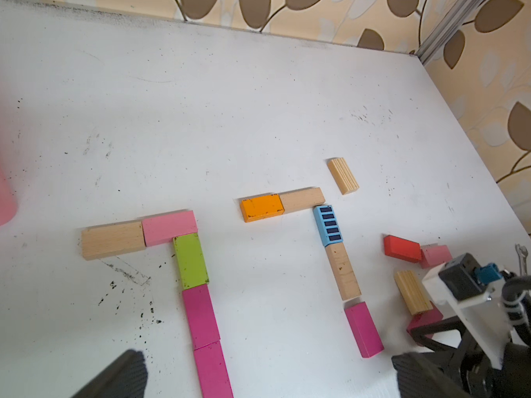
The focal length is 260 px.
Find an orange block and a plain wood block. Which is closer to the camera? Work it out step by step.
Orange block: at (260, 207), depth ≈ 36.6 cm
Plain wood block: at (111, 240), depth ≈ 29.0 cm
Depths: 29.0 < 36.6
Closer: plain wood block
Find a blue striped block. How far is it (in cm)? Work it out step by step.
Location: (330, 235)
Edge pixels: (321, 205), (333, 243)
Span in pixels = √((333 - 321)² + (243 - 205)²) = 40 px
Physical span ≈ 5.7 cm
Depth = focal length · physical span / span in pixels = 260 · 5.7 / 40 = 37.0 cm
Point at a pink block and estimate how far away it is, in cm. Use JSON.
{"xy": [208, 356], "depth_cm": 27.6}
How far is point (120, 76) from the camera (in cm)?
39.8
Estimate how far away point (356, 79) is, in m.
0.60
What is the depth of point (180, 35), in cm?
47.5
